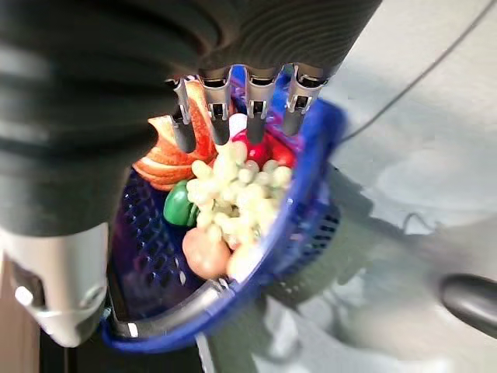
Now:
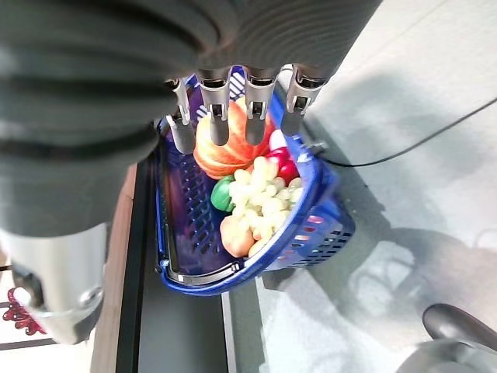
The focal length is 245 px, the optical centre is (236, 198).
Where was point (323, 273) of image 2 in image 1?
[314, 276]
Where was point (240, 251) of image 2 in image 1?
[215, 269]
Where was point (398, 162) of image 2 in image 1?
[363, 139]
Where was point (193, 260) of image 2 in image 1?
[151, 298]
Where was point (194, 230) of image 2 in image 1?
[146, 256]
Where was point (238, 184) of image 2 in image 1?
[200, 181]
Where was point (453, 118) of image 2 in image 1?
[403, 85]
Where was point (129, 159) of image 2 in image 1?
on the gripper
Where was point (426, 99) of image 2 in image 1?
[372, 72]
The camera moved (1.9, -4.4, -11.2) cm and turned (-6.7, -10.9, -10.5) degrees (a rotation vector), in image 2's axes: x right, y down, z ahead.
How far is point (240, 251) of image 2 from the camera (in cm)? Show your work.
Match in image 1: (215, 269)
Lens distortion: small
With the camera's turn undone = (215, 269) rotated by (6.7, 10.9, 10.5) degrees = (252, 238)
Parallax in y = 238 − 251 = -13 px
Pixels from centre = 238 − 198 = 40 px
Depth = (focal length × move down − pixels from centre × move ahead) / parallax = (245 × (-4.4) − 40 × (-11.2)) / (-13) = (-1078 − (-448)) / (-13) = -630 / (-13) = 48.5 cm
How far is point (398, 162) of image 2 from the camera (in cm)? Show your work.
Match in image 1: (363, 139)
Lens distortion: small
With the camera's turn undone = (363, 139) rotated by (6.7, 10.9, 10.5) degrees = (449, 131)
Parallax in x = 449 − 398 = 51 px
Pixels from centre = 449 − 236 = 213 px
Depth = (focal length × move right − pixels from centre × move ahead) / parallax = (245 × 1.9 − 213 × (-11.2)) / 51 = (465.5 − (-2385.6)) / 51 = 2851.1 / 51 = 55.9 cm
